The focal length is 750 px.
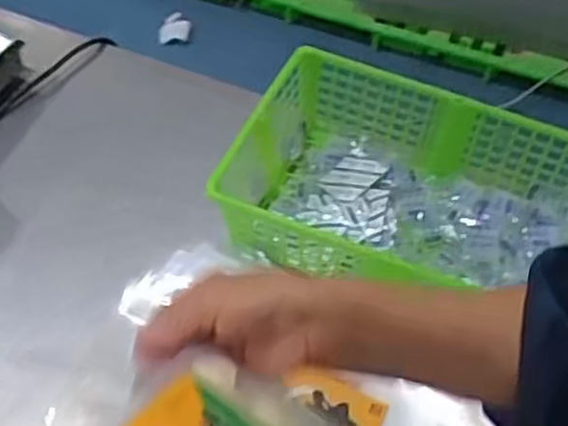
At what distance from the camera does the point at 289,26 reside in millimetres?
2043

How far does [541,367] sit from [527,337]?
2.1 centimetres

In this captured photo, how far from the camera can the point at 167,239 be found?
790 mm

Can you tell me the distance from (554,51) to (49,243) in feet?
5.505

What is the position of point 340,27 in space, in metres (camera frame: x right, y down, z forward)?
(0.150, -0.495, 1.996)

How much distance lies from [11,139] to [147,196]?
0.150m

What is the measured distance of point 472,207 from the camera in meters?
0.755

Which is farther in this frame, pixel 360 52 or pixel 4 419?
pixel 360 52

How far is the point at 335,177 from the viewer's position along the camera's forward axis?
2.525 feet

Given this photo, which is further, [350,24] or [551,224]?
[350,24]

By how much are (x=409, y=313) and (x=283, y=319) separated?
0.074 metres

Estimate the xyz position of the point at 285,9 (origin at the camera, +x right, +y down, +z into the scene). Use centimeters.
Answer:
(0.4, -55.9, 205.9)

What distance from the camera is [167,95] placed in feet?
2.855

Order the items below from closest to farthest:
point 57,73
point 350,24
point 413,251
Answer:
point 413,251 → point 57,73 → point 350,24

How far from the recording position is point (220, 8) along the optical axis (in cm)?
203.5

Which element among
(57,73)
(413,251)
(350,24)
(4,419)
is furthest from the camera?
(350,24)

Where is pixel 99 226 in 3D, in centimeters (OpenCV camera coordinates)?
(-19.0, 1.4, 77.9)

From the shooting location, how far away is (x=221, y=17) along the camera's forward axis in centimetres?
202.5

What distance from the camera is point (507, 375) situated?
17.64 inches

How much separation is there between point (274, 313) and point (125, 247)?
37.5 cm

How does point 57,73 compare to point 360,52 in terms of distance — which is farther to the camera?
point 360,52

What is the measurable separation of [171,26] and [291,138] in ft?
4.303

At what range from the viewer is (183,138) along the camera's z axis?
2.775 ft
